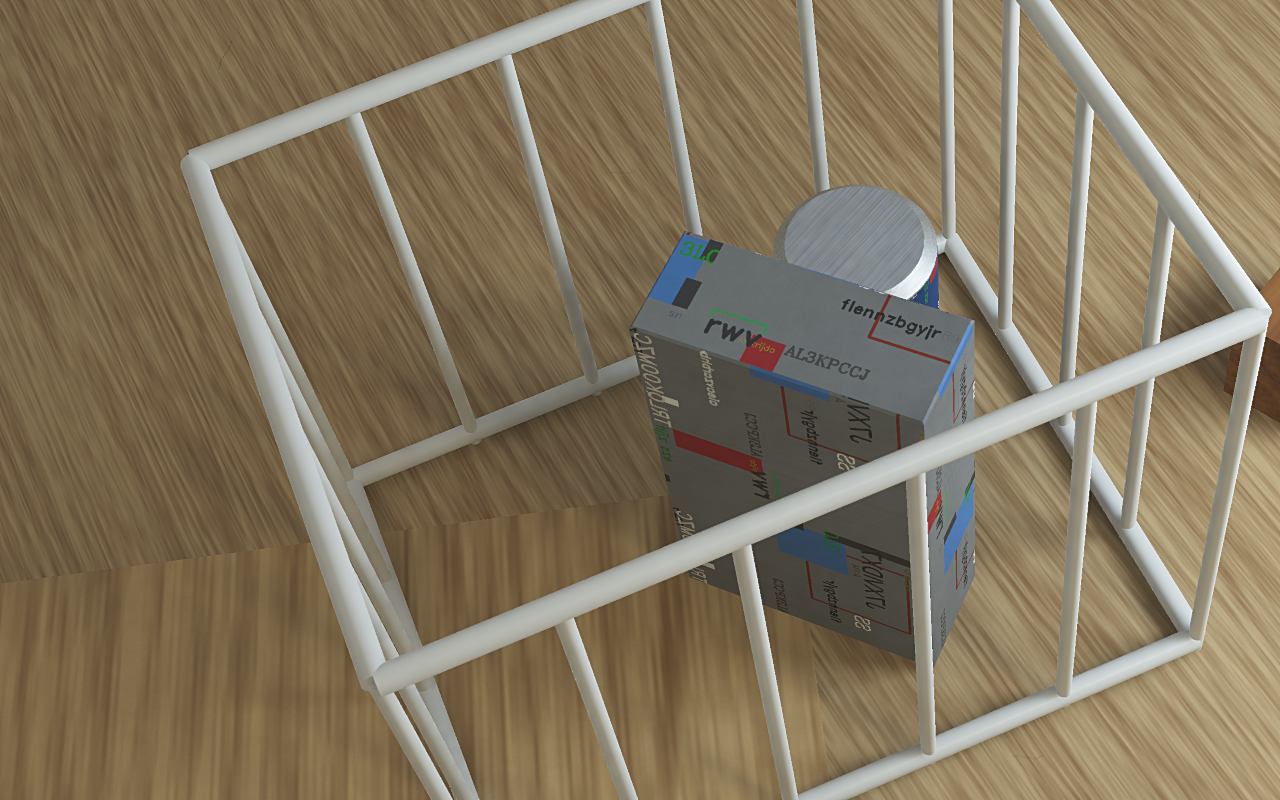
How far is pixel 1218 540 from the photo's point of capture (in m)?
0.660

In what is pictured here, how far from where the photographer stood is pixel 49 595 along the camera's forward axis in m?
0.801

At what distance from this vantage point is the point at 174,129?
3.030 feet

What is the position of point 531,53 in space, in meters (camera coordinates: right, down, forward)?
(-0.048, -0.152, 0.920)

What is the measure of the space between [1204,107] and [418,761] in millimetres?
458

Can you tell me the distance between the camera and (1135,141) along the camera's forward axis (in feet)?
1.951

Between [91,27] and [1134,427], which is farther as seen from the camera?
[91,27]

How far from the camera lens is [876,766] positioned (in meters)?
0.709

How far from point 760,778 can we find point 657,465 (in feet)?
0.439

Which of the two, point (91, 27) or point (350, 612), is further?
point (91, 27)

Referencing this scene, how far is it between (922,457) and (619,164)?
359 mm

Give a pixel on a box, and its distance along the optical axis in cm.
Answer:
[805,413], 62.7 cm

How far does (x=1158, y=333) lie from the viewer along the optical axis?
643mm

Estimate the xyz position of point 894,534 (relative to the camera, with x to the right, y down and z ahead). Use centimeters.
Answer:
(8.1, 4.3, 66.5)

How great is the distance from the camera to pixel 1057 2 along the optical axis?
0.895 m

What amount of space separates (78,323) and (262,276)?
79 mm

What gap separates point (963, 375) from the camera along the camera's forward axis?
0.628 m
